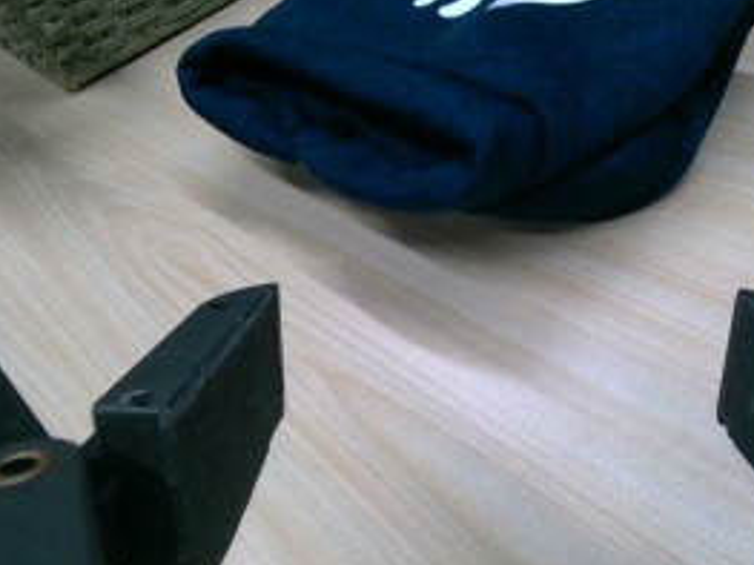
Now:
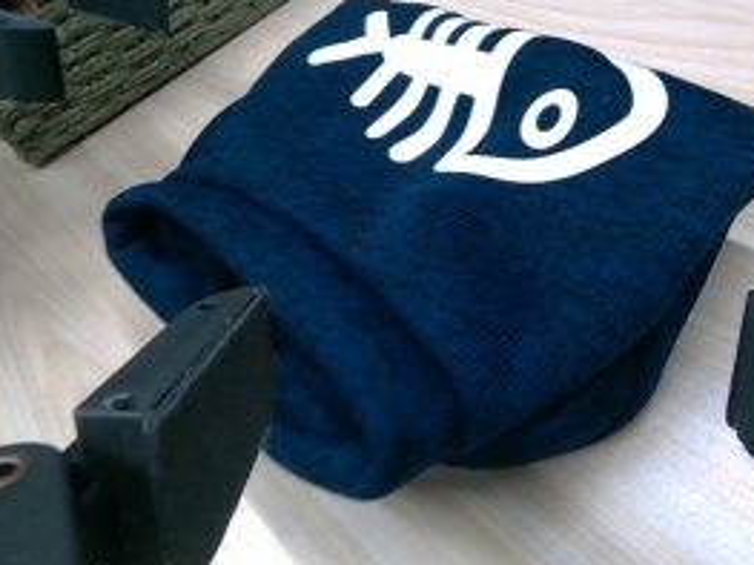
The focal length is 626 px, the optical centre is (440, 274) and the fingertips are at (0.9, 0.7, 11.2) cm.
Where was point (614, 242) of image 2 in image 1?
[655, 21]
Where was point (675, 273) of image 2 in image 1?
[711, 32]
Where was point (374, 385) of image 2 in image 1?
[468, 107]
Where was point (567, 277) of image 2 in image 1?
[617, 53]
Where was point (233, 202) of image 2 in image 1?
[305, 38]
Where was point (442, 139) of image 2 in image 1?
out of view
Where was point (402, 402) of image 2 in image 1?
[496, 113]
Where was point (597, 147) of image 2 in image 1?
out of view
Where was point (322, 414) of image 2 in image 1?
[416, 150]
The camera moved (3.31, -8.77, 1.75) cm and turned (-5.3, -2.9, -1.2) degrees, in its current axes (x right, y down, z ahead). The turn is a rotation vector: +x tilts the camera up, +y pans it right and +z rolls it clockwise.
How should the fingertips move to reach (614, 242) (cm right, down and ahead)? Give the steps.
In image 1: (655, 21)
Lens distortion: small
Corrected for the turn = (655, 21) rotated by (5.3, 2.9, 1.2) degrees = (708, -50)
Parallax in y = -50 - 242 = -292 px
Pixels from centre = -50 - 274 = -324 px
Depth = (focal length * move down - pixels from centre * move ahead) / parallax = (626 * (-8.77) - (-324) * 1.75) / (-292) = (-5490.02 - (-567)) / (-292) = -4923.02 / (-292) = 16.9 cm
Right of the camera = (x - centre x) * depth / focal length = (614 - 440) * 16.9 / 626 = 4.7 cm
Down from the camera = (y - centre y) * depth / focal length = (242 - 274) * 16.9 / 626 = -0.9 cm
Offset = (right, down, depth) - fingertips = (4.7, -0.9, 16.9) - (0.9, 0.7, 11.2) = (3.8, -1.6, 5.7) cm
Between the fingers? no
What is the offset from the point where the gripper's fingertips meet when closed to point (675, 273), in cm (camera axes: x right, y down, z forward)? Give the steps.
In image 1: (711, 32)
Lens distortion: small
Corrected for the turn = (711, 32) rotated by (5.3, 2.9, 1.2) degrees = (768, -38)
Parallax in y = -38 - 273 = -311 px
Pixels from centre = -38 - 274 = -312 px
Depth = (focal length * move down - pixels from centre * move ahead) / parallax = (626 * (-8.77) - (-312) * 1.75) / (-311) = (-5490.02 - (-546)) / (-311) = -4944.02 / (-311) = 15.9 cm
Right of the camera = (x - centre x) * depth / focal length = (675 - 440) * 15.9 / 626 = 6.0 cm
Down from the camera = (y - centre y) * depth / focal length = (273 - 274) * 15.9 / 626 = 0.0 cm
Offset = (right, down, depth) - fingertips = (6.0, 0.0, 15.9) - (0.9, 0.7, 11.2) = (5.1, -0.7, 4.7) cm
Between the fingers? no
